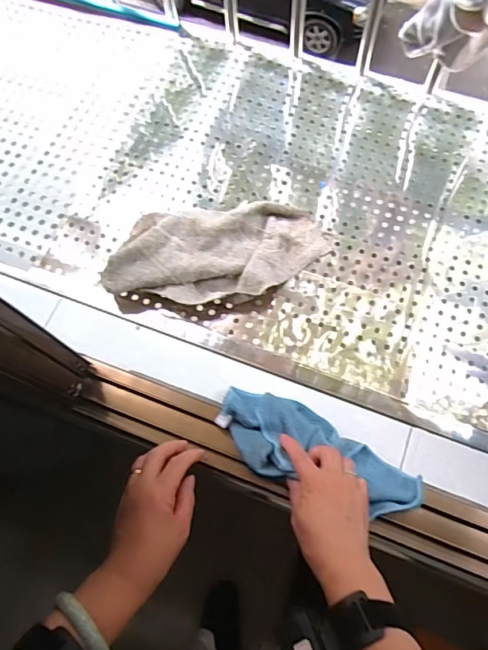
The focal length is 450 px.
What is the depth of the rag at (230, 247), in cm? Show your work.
Opposite edges: (101, 272), (331, 247)
Physical size ≈ 31.2 cm
Size in the image = sqrt((331 - 101)^2 + (272 - 247)^2) = 231 px
Distance from the camera = focal length * physical size / size in the image = 450 * 31.2 / 231 = 60.8 cm
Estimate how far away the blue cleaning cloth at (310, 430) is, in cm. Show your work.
Opposite edges: (216, 417), (423, 497)
Physical size ≈ 25.3 cm
Size in the image = sqrt((423 - 216)^2 + (497 - 417)^2) = 222 px
Distance from the camera = focal length * physical size / size in the image = 450 * 25.3 / 222 = 51.3 cm
